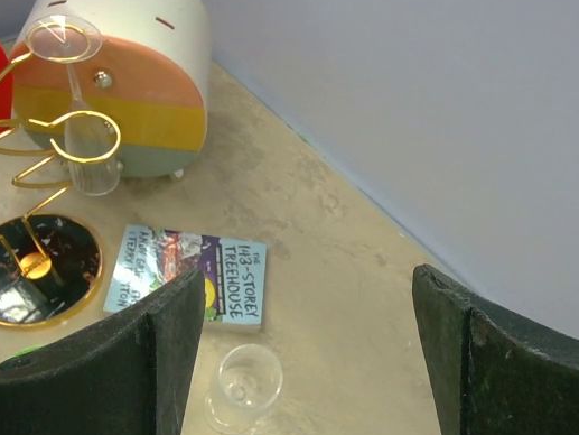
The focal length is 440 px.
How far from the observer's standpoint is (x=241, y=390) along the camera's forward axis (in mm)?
419

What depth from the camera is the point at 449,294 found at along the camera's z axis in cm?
11.1

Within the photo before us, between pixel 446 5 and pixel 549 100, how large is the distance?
6.59 inches

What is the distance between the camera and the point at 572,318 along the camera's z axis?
24.80 inches

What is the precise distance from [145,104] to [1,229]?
25.1cm

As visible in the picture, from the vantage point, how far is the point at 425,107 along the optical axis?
61.5 centimetres

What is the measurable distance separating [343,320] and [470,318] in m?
0.559

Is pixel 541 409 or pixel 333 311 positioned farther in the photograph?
pixel 333 311

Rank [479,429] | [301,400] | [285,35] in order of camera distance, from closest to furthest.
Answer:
[479,429]
[301,400]
[285,35]

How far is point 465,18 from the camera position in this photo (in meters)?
0.516

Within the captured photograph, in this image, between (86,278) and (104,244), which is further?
(104,244)

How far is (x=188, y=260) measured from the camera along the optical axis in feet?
2.007

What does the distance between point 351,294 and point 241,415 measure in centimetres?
30.8

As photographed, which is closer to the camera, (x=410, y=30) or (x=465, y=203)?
(x=410, y=30)

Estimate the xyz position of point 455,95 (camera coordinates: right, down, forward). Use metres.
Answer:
(0.221, -0.162, 0.576)

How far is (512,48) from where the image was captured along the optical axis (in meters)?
0.497

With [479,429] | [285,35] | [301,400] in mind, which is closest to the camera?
[479,429]

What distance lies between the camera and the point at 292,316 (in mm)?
623

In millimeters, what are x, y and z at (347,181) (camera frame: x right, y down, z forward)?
(103, -64, 776)

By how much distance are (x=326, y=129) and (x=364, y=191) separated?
0.127m

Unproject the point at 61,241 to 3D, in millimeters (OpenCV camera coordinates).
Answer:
(-300, 32, 587)

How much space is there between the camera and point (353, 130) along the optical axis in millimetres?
732
